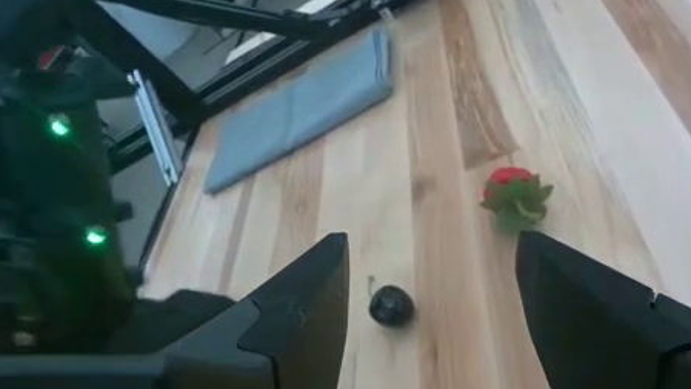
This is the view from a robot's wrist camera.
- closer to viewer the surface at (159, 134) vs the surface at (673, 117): The surface at (673, 117).
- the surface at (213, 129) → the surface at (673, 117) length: 530 millimetres.
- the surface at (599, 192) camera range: 270 millimetres.
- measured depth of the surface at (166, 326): 244 millimetres.
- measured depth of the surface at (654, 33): 311 millimetres.
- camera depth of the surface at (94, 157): 249 millimetres.
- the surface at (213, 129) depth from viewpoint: 658 millimetres.
